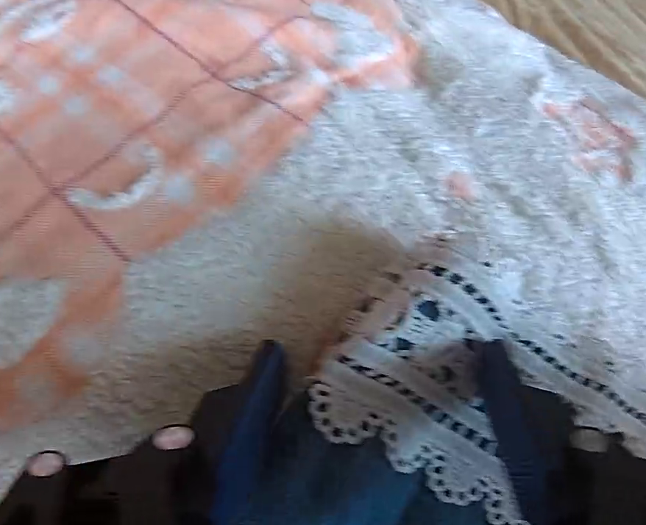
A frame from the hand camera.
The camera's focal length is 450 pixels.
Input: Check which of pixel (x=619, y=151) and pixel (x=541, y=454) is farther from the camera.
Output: Pixel (x=619, y=151).
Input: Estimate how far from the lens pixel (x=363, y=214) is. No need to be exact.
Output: 15 centimeters.
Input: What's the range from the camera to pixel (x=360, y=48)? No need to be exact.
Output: 18 centimeters.
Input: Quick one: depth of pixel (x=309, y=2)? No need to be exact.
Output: 19 centimeters.
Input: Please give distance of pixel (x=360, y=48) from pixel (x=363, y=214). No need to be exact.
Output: 9 centimeters.
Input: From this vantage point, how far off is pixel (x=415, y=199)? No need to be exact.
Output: 15 centimeters.
